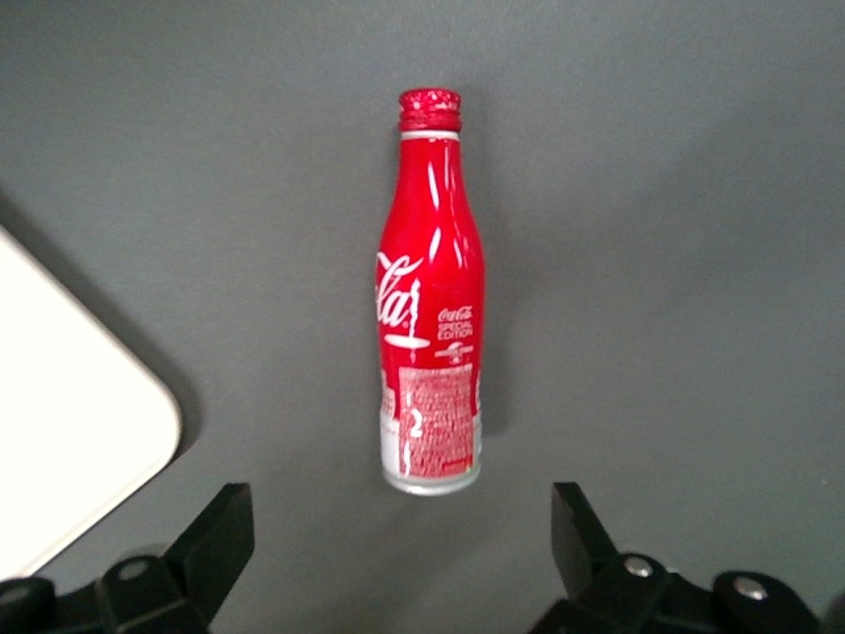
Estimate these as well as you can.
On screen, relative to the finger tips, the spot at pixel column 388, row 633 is lower.
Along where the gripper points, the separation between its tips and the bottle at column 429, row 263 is 7 cm.
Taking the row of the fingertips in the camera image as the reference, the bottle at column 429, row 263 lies above it.
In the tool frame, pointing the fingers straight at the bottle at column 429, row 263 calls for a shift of 1 cm to the right and 7 cm up.
